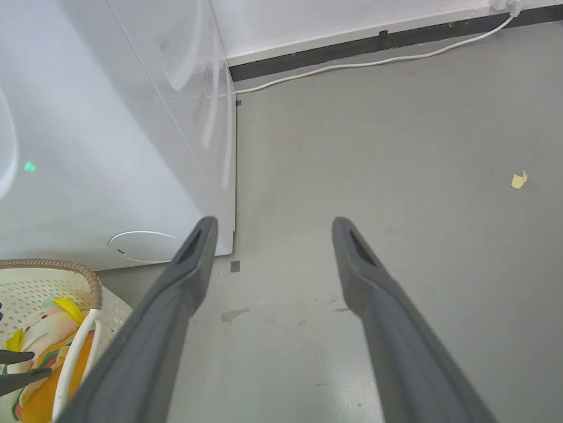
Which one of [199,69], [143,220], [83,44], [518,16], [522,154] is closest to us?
[83,44]

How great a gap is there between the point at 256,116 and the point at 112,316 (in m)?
0.526

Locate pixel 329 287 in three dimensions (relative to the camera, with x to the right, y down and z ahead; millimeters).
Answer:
(74, 119, 458)

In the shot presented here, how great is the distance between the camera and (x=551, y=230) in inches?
17.81

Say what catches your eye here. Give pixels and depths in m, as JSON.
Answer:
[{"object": "floor", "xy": [420, 177], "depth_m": 0.539}, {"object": "washer", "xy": [98, 147], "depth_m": 0.255}]

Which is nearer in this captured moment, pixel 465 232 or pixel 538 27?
pixel 465 232

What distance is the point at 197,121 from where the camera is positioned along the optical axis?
39.3 cm

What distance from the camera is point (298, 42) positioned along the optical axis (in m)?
0.705

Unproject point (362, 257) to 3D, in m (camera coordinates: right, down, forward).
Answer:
(0.025, 0.014, 0.092)

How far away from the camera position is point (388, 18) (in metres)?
0.682

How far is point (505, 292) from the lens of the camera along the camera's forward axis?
41.6 cm

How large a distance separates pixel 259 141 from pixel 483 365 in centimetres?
54.7

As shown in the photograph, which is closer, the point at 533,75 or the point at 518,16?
the point at 533,75

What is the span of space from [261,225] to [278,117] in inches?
11.40

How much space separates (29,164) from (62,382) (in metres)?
0.216

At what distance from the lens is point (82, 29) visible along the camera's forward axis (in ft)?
0.580

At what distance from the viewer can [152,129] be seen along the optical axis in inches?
10.08

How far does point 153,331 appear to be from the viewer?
2.51 inches
